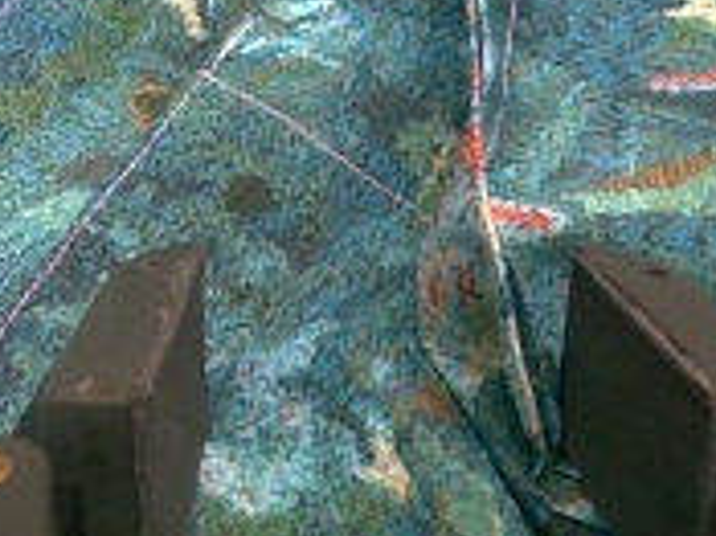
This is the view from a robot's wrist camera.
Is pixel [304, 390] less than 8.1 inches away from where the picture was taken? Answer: yep
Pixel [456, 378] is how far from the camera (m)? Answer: 0.10 metres
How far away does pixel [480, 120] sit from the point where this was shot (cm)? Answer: 11 centimetres
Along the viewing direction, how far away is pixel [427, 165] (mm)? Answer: 110 millimetres
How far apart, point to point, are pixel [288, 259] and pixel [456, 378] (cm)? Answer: 2 centimetres
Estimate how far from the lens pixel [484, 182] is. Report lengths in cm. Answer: 11 centimetres
